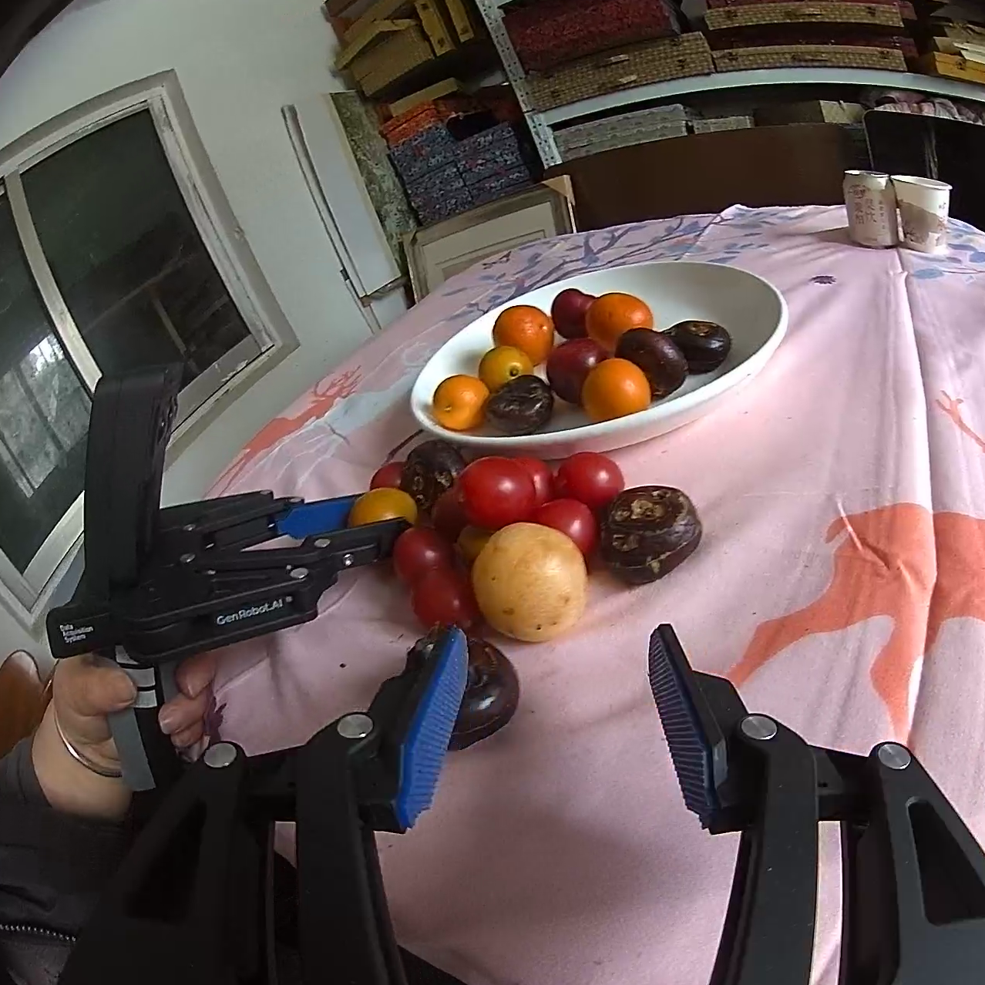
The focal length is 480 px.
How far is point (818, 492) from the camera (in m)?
0.182
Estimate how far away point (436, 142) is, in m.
1.246
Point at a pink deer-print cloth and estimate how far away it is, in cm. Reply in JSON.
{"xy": [935, 501], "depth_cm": 15.4}
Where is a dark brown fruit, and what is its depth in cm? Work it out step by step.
Pixel: (653, 529)
Edges: (601, 554), (695, 507)
Size in the image = √((695 − 601)² + (554 − 507)²) = 105 px
True size ≈ 4.0 cm
Depth = focal length × true size / size in the image = 480 × 4.0 / 105 = 18.3 cm
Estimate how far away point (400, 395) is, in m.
0.412
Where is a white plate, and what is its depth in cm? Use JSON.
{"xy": [725, 295], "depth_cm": 31.0}
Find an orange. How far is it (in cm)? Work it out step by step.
Pixel: (614, 389)
Edges: (582, 396), (647, 379)
Size in the image = √((647 − 582)² + (396 − 379)²) = 67 px
True size ≈ 3.4 cm
Depth = focal length × true size / size in the image = 480 × 3.4 / 67 = 24.4 cm
